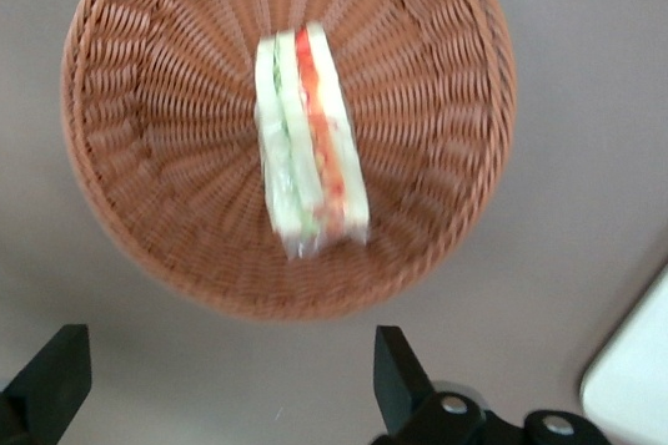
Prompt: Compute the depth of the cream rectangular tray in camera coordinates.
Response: Approximately 0.385 meters

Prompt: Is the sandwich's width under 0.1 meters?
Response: Yes

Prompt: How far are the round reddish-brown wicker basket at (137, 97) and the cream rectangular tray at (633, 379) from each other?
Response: Approximately 0.449 meters

